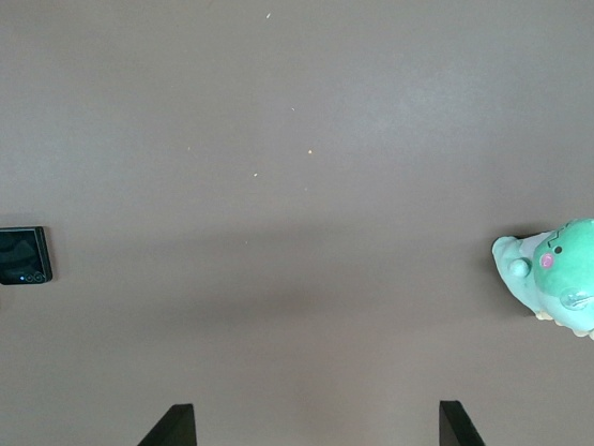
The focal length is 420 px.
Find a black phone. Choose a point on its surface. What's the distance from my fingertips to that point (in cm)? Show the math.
Where the fingertips would meet: pixel (317, 410), depth ≈ 16.4 cm
Black phone: pixel (25, 259), depth ≈ 59.7 cm
Forward = object depth - fingertip depth = 59.7 - 16.4 = 43.3 cm
Right of the fingertips ≈ -45.5 cm
Down from the fingertips ≈ -5.8 cm
Straight-line distance = √(forward² + right² + down²) = √(43.3² + (-45.5)² + (-5.8)²) = 63.1 cm
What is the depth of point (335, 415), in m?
0.666
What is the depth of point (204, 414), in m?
0.669
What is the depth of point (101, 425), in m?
0.677
